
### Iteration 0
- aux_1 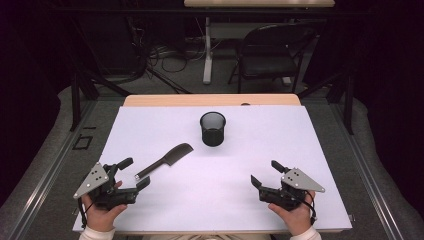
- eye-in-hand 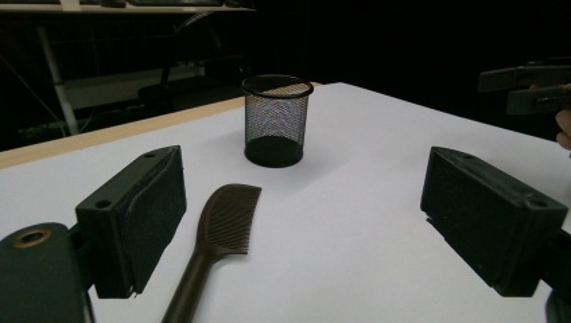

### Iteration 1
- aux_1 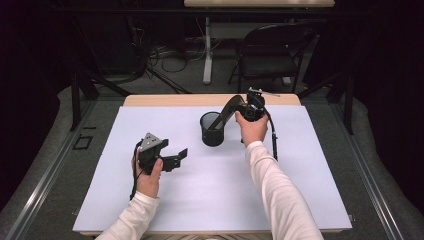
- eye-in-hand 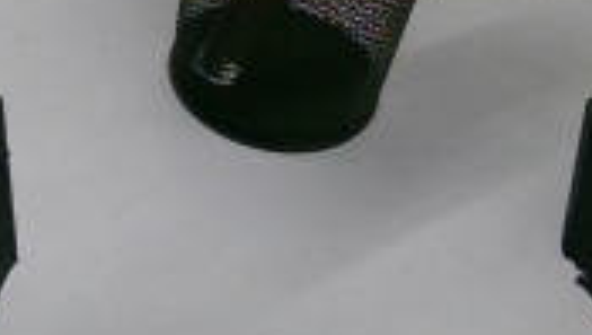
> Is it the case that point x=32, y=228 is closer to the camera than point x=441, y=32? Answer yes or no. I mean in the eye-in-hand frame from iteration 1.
yes
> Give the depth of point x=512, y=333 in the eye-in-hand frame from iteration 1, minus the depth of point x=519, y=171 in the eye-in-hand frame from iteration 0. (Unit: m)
-0.184 m
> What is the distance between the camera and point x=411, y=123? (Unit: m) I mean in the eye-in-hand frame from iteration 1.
0.291 m
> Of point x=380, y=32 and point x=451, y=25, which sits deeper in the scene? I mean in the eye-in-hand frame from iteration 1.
point x=451, y=25
